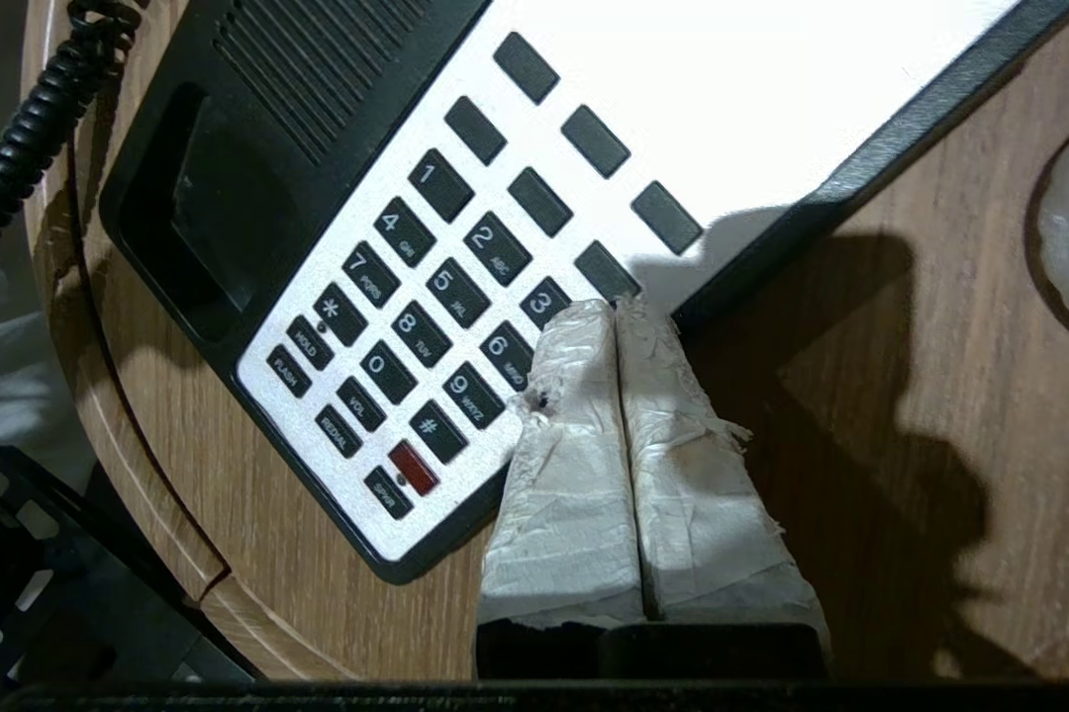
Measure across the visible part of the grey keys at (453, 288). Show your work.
Real size: about 1.5 cm
Edges: (437, 270), (479, 316)
Size in the image = sqrt((479 - 437)^2 + (316 - 270)^2) = 62 px
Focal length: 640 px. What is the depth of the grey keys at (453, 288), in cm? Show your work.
Depth = focal length * real size / size in the image = 640 * 1.5 / 62 = 15.5 cm
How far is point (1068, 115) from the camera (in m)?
0.135
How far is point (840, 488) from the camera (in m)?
0.168
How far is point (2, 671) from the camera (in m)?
0.392
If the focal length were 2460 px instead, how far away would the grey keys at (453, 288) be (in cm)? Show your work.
Depth = focal length * real size / size in the image = 2460 * 1.5 / 62 = 59.5 cm
